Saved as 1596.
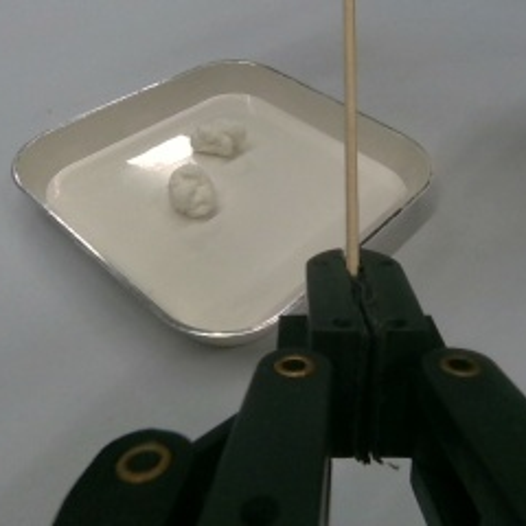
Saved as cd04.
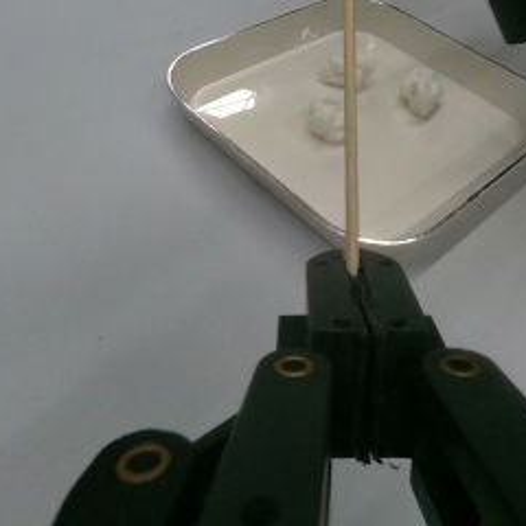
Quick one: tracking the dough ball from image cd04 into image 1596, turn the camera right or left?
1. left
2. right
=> 1
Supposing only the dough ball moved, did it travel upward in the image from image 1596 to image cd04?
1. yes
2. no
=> 1
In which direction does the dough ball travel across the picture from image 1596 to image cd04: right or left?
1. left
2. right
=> 2
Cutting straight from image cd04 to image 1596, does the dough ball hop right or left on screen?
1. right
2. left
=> 2
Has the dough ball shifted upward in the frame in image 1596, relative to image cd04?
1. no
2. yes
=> 1
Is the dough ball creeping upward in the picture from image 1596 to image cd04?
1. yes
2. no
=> 1
